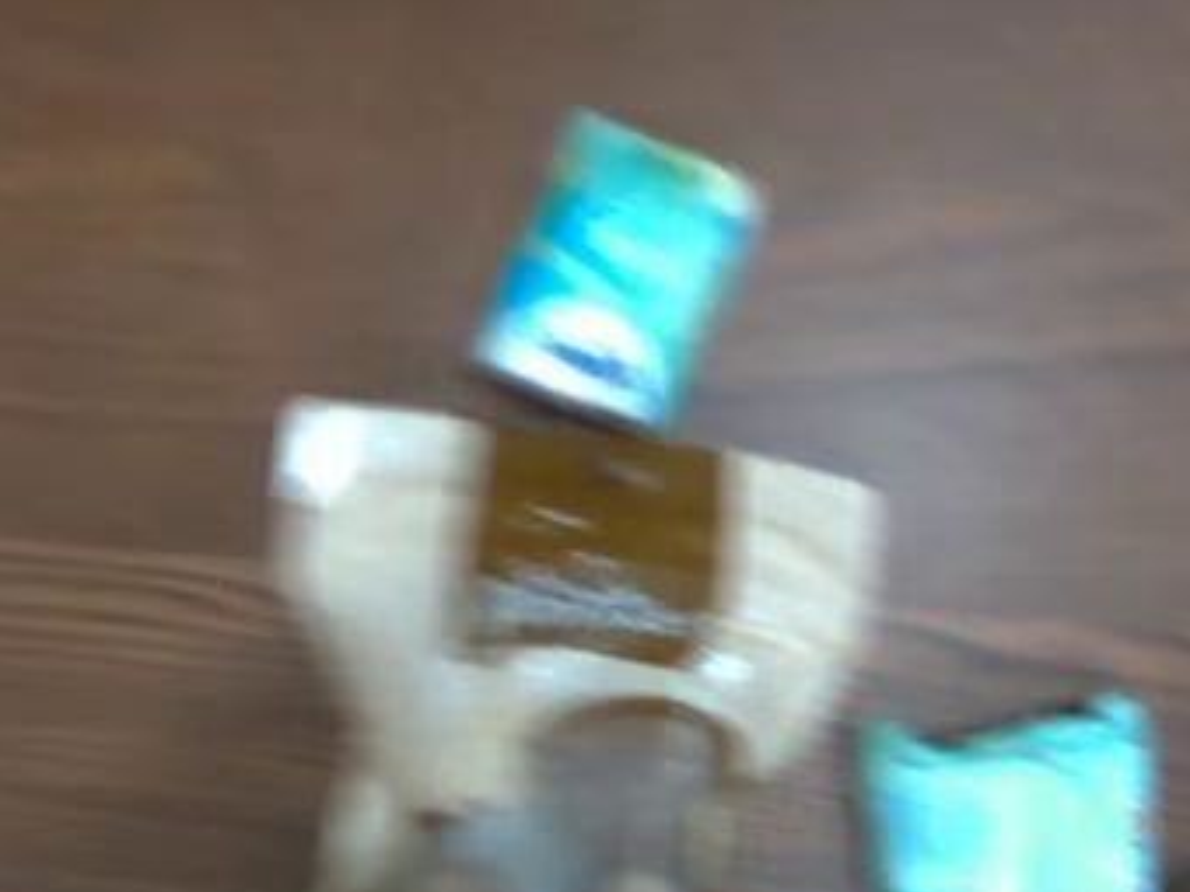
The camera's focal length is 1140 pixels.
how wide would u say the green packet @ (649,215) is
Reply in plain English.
The width of the green packet @ (649,215) is 5.4 cm.
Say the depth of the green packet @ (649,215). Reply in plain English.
The green packet @ (649,215) has a depth from the camera of 30.1 cm.
